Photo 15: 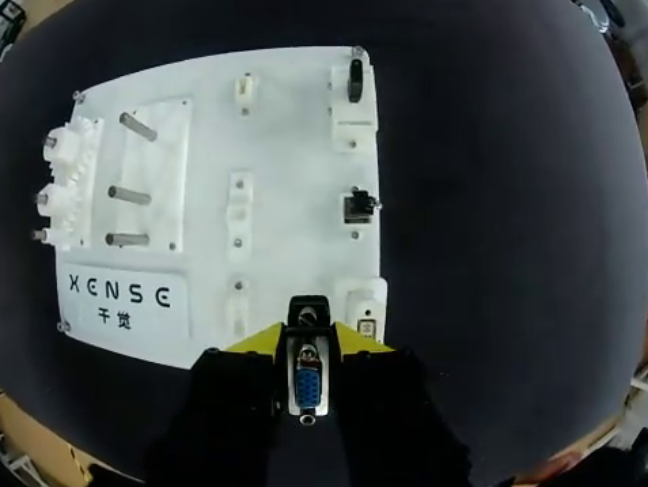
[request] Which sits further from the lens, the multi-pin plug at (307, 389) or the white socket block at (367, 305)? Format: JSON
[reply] {"value": "white socket block"}
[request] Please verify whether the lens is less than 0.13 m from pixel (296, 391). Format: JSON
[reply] {"value": true}
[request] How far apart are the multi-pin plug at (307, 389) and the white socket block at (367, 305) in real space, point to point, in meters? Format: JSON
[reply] {"value_m": 0.06}
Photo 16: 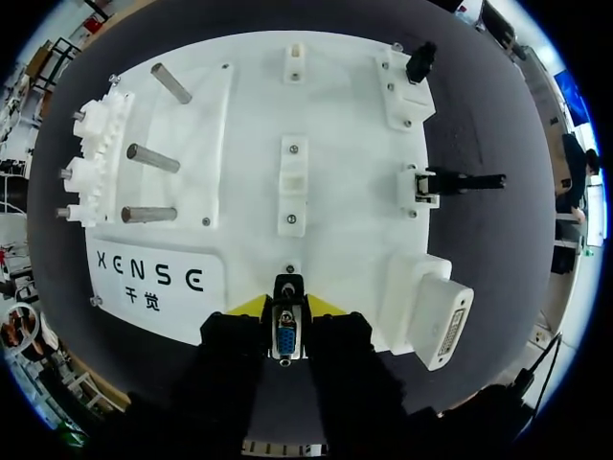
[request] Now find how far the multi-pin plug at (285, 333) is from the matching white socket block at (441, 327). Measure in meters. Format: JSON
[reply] {"value_m": 0.07}
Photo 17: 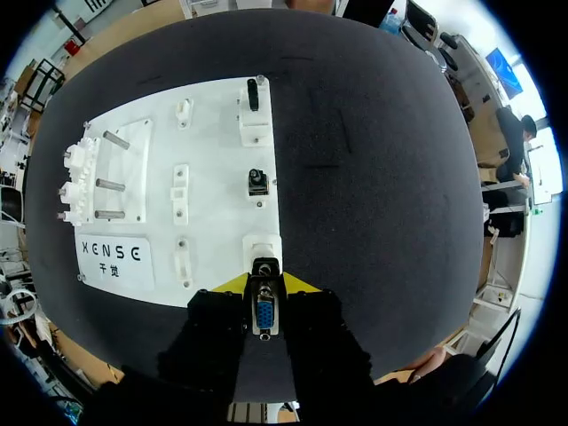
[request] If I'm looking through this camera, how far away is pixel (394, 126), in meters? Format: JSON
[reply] {"value_m": 0.20}
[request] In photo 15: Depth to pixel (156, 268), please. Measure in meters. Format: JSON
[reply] {"value_m": 0.19}
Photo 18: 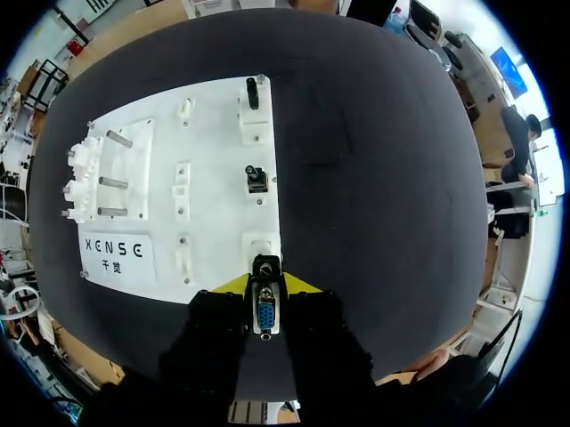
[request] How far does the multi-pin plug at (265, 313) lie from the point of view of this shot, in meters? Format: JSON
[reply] {"value_m": 0.08}
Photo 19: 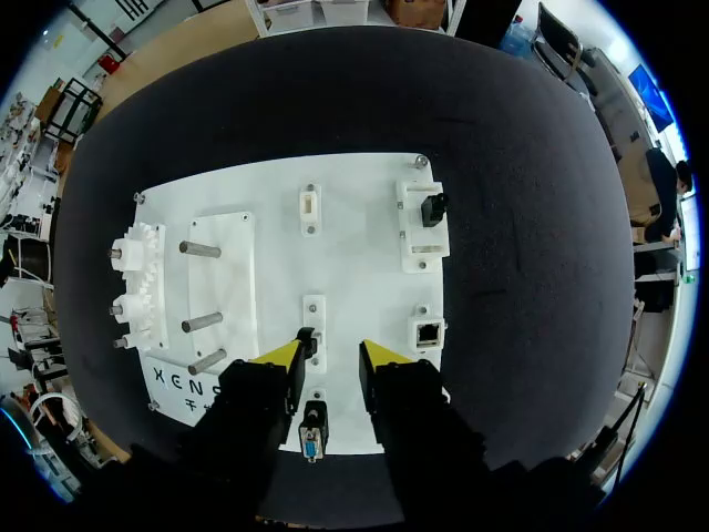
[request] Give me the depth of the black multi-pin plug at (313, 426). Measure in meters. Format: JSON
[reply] {"value_m": 0.12}
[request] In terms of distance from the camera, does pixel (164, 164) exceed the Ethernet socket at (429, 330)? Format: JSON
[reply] {"value": true}
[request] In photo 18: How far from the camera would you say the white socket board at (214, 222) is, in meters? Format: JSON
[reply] {"value_m": 0.17}
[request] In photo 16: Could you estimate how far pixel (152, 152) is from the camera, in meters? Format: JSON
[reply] {"value_m": 0.08}
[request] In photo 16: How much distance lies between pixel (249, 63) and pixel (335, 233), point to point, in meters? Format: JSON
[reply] {"value_m": 0.14}
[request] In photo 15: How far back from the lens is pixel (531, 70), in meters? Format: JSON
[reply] {"value_m": 0.20}
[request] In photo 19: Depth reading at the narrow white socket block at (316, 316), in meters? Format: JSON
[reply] {"value_m": 0.16}
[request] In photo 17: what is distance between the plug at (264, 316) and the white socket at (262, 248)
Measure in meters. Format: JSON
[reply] {"value_m": 0.06}
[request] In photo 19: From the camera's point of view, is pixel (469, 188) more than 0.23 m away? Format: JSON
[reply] {"value": false}
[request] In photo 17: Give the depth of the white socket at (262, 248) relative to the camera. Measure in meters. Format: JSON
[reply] {"value_m": 0.14}
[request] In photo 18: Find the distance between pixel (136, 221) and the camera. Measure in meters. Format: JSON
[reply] {"value_m": 0.17}
